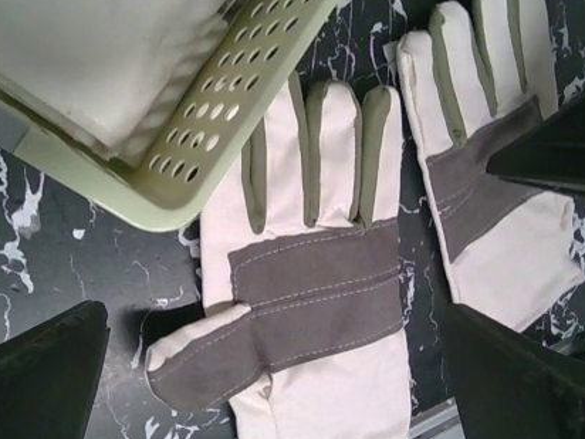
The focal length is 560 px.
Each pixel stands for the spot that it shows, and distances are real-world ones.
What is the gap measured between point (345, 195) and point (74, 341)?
0.731ft

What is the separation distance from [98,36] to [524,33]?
283 millimetres

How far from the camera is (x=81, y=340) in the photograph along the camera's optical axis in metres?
0.129

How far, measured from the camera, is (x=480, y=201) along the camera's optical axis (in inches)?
15.48

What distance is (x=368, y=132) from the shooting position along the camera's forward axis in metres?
0.322

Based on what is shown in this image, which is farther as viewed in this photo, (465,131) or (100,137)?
(465,131)

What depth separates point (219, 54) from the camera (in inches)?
10.81

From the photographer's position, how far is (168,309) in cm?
29.9

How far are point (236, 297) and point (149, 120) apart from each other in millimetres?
108

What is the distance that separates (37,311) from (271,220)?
0.129 m

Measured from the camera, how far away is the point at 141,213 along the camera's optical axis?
0.199 metres

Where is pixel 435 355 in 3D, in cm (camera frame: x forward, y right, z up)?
(40.4, 10.4, -10.0)

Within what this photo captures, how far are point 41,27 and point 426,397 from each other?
34.4 cm

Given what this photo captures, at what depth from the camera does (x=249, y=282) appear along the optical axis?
0.310 meters

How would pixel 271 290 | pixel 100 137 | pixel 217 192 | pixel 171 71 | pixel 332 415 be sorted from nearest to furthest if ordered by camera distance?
pixel 100 137
pixel 171 71
pixel 217 192
pixel 271 290
pixel 332 415

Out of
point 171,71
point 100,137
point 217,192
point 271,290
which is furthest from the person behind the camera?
point 271,290

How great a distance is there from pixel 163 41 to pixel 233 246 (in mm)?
111

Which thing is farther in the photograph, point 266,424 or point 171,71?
point 266,424

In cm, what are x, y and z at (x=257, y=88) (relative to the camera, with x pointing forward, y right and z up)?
(22.0, -1.4, 5.1)

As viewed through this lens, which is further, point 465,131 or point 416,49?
point 465,131

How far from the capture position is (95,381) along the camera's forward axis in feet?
0.453

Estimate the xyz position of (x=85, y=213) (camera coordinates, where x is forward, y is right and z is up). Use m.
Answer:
(0.270, -0.101, 0.003)

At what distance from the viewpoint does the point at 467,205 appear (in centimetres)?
38.6
